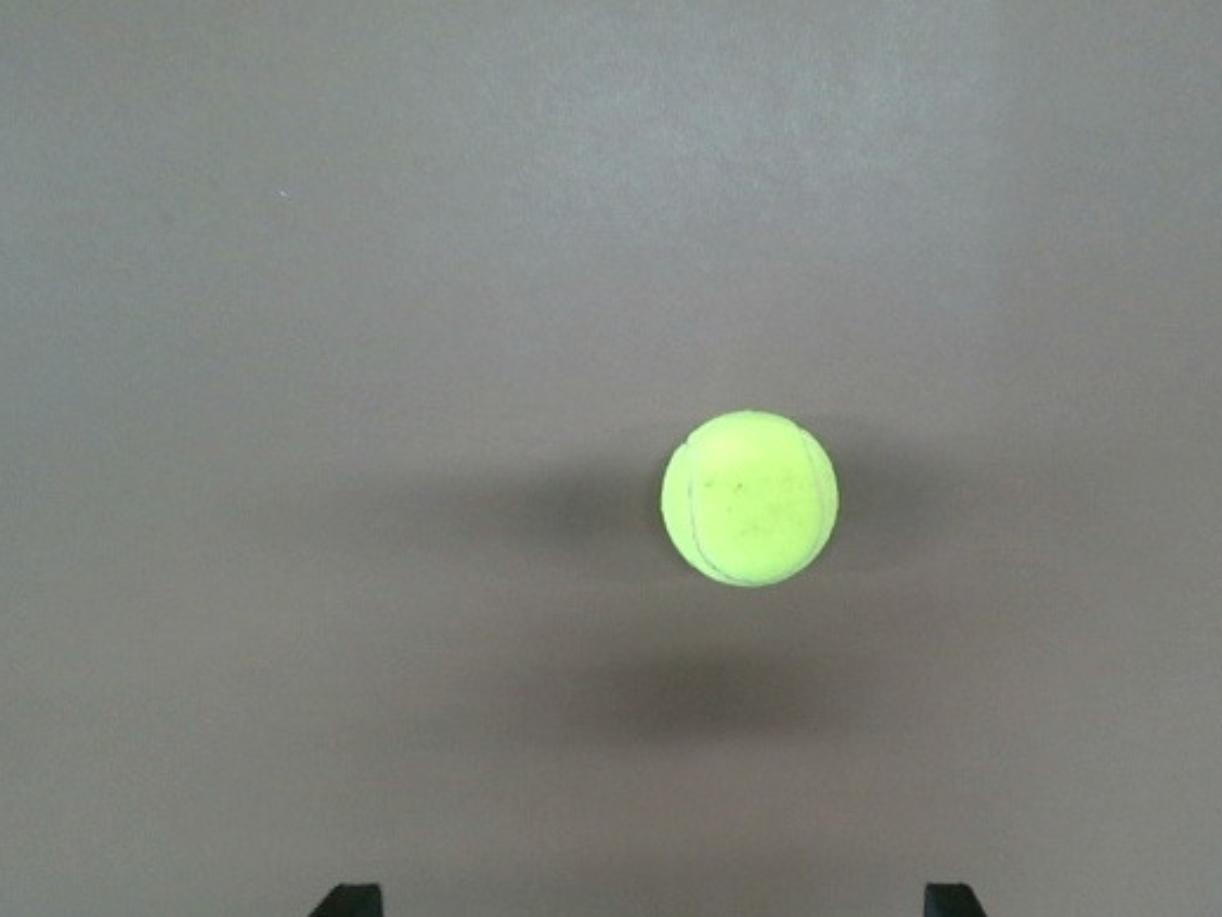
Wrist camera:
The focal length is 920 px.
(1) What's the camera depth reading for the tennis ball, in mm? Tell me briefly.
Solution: From the lens, the tennis ball is about 319 millimeters away.
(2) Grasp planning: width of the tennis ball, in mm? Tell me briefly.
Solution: The tennis ball measures 63 millimeters across.
